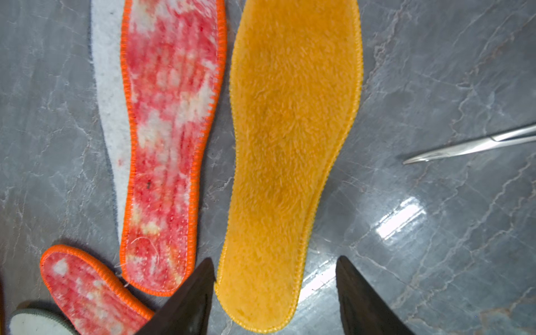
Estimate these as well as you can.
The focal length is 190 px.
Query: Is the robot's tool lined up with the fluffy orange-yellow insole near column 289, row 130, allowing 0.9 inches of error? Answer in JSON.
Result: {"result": false}
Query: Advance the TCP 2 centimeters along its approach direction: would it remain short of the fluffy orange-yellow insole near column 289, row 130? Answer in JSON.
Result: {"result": true}
